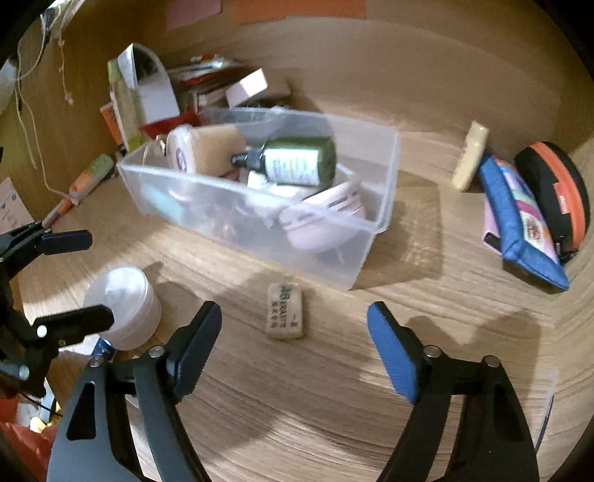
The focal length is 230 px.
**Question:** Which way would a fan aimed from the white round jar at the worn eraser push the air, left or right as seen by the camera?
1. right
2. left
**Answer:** 1

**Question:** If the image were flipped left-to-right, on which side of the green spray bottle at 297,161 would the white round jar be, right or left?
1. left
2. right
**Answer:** 2

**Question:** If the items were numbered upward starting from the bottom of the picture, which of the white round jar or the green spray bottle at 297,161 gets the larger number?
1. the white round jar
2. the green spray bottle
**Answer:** 2

